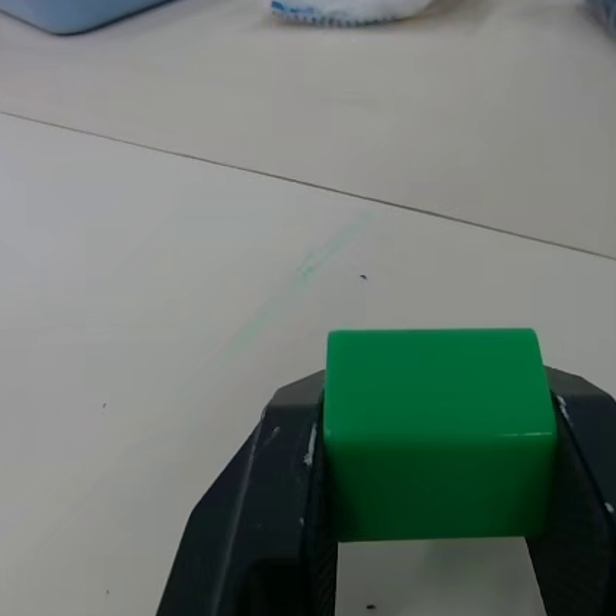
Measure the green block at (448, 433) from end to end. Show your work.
True span ~ 2.8 cm
Edges: (323, 435), (555, 433)
Span in the image = sqrt((555 - 323)**2 + (435 - 433)**2) = 232 px
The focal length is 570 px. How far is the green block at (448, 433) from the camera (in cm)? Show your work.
Distance = focal length * true span / span in the image = 570 * 2.8 / 232 = 6.9 cm
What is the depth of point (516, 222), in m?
0.168
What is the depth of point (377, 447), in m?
0.069
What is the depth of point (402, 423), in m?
0.070
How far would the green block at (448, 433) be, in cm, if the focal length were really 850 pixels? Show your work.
Distance = focal length * true span / span in the image = 850 * 2.8 / 232 = 10.3 cm
